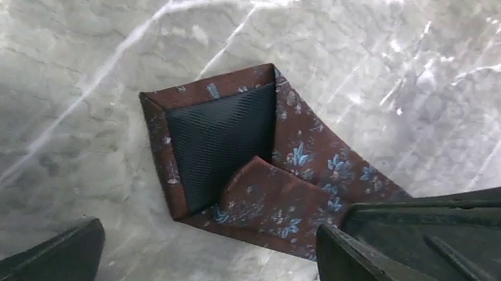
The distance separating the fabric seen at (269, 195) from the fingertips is 0.050 metres.
